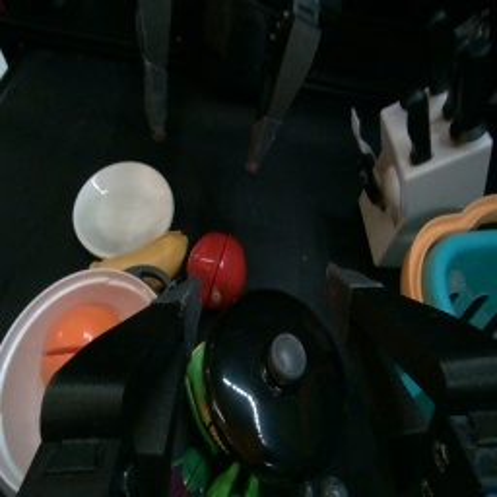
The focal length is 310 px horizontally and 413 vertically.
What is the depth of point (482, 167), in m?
0.240
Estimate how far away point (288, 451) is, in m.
0.194
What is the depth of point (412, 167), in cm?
24.8
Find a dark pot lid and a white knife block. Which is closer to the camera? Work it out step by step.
Dark pot lid: pixel (274, 381), depth ≈ 20.9 cm
White knife block: pixel (455, 177), depth ≈ 24.5 cm
Comparison: 20.9 < 24.5
Closer to the camera: dark pot lid
